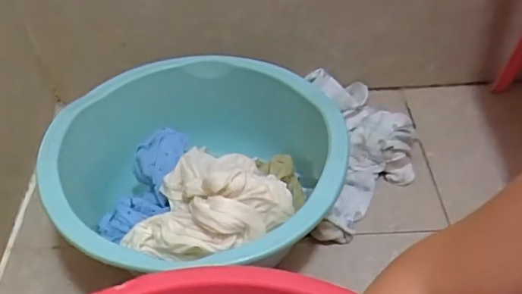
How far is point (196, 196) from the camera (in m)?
0.556
